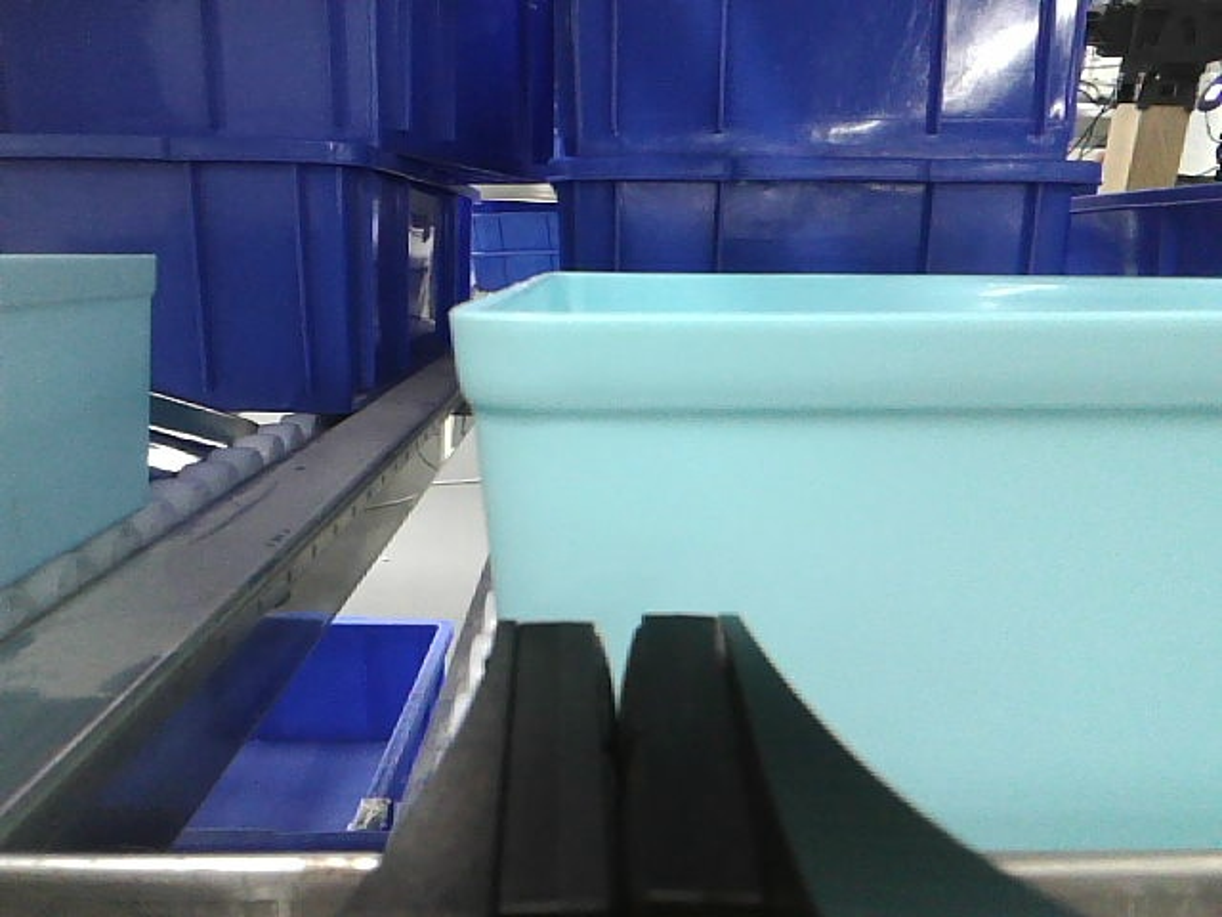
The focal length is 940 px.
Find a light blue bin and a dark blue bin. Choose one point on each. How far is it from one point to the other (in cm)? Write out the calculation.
Light blue bin: at (73, 310), depth: about 35.3 cm
Dark blue bin: at (766, 214), depth: about 64.7 cm
Offset in the image plane: about 32.2 cm
Depth offset = 64.7 - 35.3 = 29.4 cm
Straight-line distance = sqrt(offset in the image plane^2 + depth offset^2) = sqrt(32.2^2 + 29.4^2) = 43.6 cm
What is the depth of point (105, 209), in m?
0.580
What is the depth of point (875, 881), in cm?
6.6
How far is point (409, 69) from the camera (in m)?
0.627
